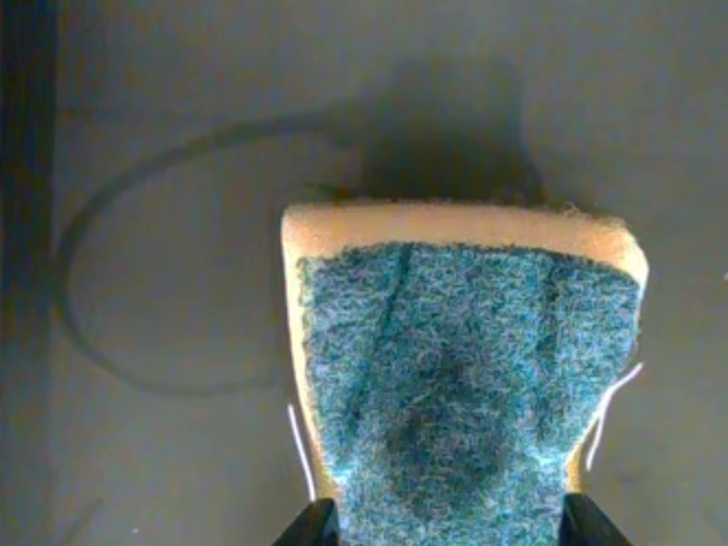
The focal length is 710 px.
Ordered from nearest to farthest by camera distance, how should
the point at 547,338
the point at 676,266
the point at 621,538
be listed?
the point at 621,538 < the point at 547,338 < the point at 676,266

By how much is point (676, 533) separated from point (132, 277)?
0.365ft

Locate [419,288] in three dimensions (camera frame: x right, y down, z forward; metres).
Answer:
(0.008, 0.002, 0.099)

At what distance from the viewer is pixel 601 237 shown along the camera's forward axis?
0.333 ft

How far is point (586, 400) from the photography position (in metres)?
0.10

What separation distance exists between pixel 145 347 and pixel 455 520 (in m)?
0.06

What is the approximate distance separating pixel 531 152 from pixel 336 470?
6.0 centimetres

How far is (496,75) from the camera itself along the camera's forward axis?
117 millimetres

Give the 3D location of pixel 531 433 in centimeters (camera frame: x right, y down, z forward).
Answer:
(2.5, 2.3, 10.2)

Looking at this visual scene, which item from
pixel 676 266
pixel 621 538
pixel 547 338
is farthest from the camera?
pixel 676 266

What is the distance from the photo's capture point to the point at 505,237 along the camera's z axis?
100 mm

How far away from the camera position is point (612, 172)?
0.386 feet

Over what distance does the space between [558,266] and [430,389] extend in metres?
0.03

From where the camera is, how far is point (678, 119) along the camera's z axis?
0.12m

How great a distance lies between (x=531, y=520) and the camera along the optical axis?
0.10m

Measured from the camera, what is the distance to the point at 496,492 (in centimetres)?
10.3

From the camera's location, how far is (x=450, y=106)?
4.67 inches

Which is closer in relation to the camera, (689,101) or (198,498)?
(689,101)

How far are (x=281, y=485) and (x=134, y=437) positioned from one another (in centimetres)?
2.8

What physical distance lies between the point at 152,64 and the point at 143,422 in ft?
0.21

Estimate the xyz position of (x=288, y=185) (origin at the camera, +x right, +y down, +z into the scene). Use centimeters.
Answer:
(-1.2, -1.5, 12.4)

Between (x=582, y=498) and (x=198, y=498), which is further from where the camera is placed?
(x=198, y=498)

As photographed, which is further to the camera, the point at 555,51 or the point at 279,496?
the point at 279,496
